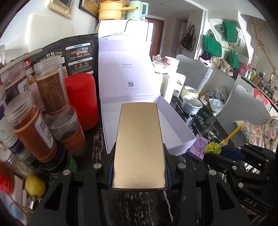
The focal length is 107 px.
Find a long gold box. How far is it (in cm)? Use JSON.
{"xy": [140, 142], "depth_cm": 9.6}
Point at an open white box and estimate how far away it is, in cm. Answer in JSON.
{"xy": [175, 120], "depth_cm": 32.4}
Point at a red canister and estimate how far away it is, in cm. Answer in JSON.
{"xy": [80, 99], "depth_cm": 22.3}
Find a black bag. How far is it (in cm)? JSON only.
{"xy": [74, 54], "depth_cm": 24.4}
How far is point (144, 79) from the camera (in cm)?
38.1
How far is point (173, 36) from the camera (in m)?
2.293
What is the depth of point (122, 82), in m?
0.355
